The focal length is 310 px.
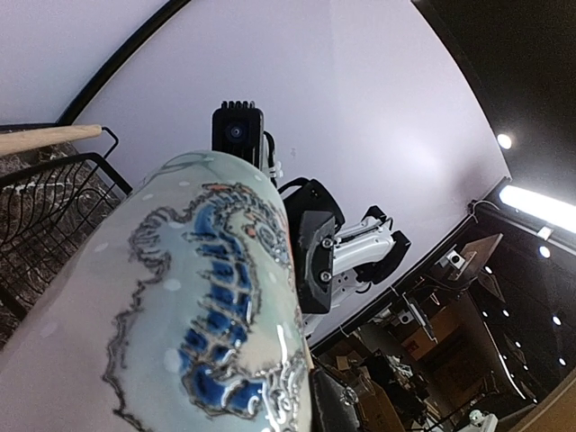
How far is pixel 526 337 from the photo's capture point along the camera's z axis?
148.47 inches

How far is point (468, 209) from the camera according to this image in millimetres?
839

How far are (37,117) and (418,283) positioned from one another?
1.153 m

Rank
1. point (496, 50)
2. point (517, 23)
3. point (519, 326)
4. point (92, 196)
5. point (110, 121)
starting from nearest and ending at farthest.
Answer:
point (92, 196) → point (110, 121) → point (517, 23) → point (496, 50) → point (519, 326)

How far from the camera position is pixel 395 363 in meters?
3.383

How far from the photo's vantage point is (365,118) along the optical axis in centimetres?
75.3

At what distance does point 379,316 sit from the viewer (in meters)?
0.901

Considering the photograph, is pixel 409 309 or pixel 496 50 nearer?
pixel 409 309

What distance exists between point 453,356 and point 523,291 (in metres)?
1.861

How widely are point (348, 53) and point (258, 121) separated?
64.1 centimetres

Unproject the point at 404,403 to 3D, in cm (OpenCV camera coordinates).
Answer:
(147.0, 221.1, 300.3)

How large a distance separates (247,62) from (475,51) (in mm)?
2171

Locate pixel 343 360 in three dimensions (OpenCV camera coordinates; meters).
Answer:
(0.731, 1.667, 3.288)

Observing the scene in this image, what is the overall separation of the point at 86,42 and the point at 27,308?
54.5 cm

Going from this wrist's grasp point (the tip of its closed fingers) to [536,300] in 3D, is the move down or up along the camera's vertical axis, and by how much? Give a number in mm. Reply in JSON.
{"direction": "down", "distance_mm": 1164}

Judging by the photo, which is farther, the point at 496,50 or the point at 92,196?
the point at 496,50

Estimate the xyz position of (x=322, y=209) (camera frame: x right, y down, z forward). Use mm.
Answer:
(39, -7, 281)

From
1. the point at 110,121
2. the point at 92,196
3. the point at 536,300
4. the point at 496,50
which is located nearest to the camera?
the point at 92,196

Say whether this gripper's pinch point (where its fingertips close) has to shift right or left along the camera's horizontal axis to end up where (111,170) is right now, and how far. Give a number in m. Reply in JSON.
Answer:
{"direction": "left", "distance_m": 0.263}

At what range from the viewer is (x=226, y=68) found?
2.287 ft

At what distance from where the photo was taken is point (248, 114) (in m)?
0.205

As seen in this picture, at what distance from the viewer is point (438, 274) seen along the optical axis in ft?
2.901

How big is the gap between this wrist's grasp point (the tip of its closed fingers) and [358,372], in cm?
368.1

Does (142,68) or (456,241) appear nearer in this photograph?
(142,68)

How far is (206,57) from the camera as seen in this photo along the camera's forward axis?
0.685 metres

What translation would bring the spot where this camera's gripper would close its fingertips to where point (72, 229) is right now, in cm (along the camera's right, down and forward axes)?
(-37.6, -3.1, 37.6)

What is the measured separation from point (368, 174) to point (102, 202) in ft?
2.165
